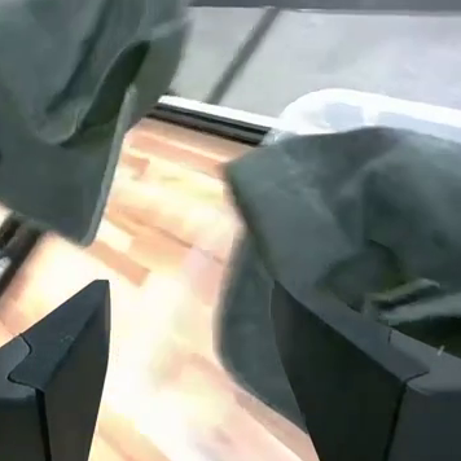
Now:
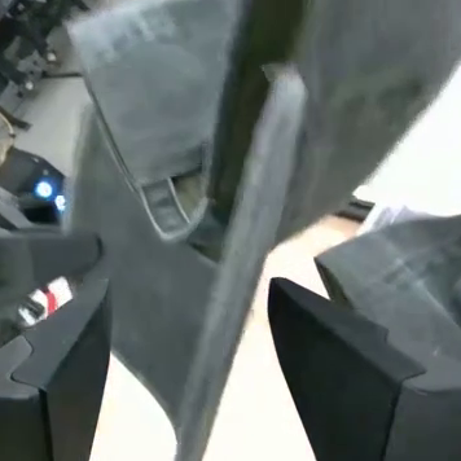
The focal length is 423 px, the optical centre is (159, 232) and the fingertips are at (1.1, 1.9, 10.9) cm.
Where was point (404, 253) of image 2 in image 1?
[297, 164]
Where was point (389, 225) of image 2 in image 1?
[287, 142]
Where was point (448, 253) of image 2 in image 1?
[335, 164]
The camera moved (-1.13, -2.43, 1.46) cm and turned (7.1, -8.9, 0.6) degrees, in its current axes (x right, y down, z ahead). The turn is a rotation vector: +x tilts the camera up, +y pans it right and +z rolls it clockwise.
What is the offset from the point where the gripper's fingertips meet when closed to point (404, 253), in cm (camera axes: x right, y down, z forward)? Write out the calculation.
In image 1: (297, 164)
Lens distortion: small
Without the rotation = (297, 164) rotated by (-7.1, 8.9, -0.6) degrees = (371, 213)
Disparity in y = 213 - 253 = -40 px
Pixels from centre = 213 - 232 = -19 px
Depth = (focal length * move down - pixels from centre * move ahead) / disparity = (423 * (-2.43) - (-19) * 1.46) / (-40) = (-1027.89 - (-27.74)) / (-40) = -1000.15 / (-40) = 25.0 cm
Right of the camera = (x - centre x) * depth / focal length = (404 - 159) * 25.0 / 423 = 14.5 cm
Down from the camera = (y - centre y) * depth / focal length = (253 - 232) * 25.0 / 423 = 1.2 cm
Offset = (right, down, depth) - fingertips = (14.5, 1.2, 25.0) - (1.1, 1.9, 10.9) = (13.4, -0.7, 14.1) cm
Between the fingers? no
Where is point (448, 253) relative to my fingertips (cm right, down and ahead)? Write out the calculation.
In image 1: (335, 164)
Lens distortion: small
Without the rotation = (335, 164) rotated by (-7.1, 8.9, -0.6) degrees = (415, 211)
Disparity in y = 211 - 253 = -42 px
Pixels from centre = 211 - 232 = -21 px
Depth = (focal length * move down - pixels from centre * move ahead) / disparity = (423 * (-2.43) - (-21) * 1.46) / (-42) = (-1027.89 - (-30.66)) / (-42) = -997.23 / (-42) = 23.7 cm
Right of the camera ~ 16.4 cm
Down from the camera ~ 1.2 cm
Offset = (right, down, depth) - fingertips = (16.4, 1.2, 23.7) - (1.1, 1.9, 10.9) = (15.3, -0.7, 12.8) cm
Between the fingers? no
